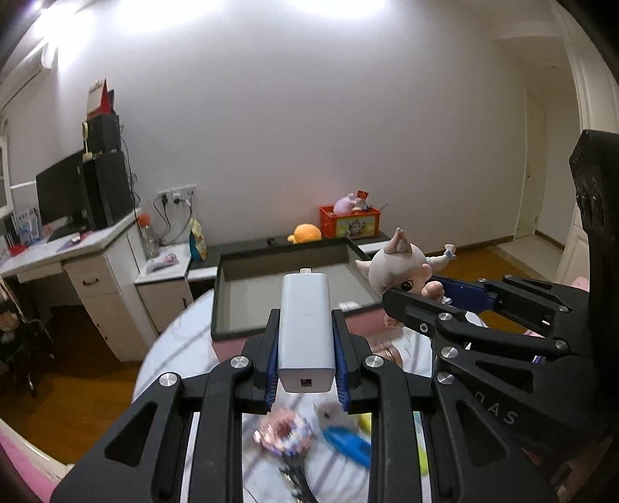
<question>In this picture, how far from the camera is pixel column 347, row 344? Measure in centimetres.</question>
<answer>That's 8.7 cm.</answer>
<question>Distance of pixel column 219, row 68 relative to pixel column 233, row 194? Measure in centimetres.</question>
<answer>Just about 76.9 cm.</answer>
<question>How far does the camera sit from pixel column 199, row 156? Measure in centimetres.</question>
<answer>It's roughly 116.3 cm from the lens.</answer>
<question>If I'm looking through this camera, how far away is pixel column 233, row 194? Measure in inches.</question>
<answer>Depth: 51.6 in.</answer>
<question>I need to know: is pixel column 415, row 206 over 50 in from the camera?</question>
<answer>Yes.</answer>
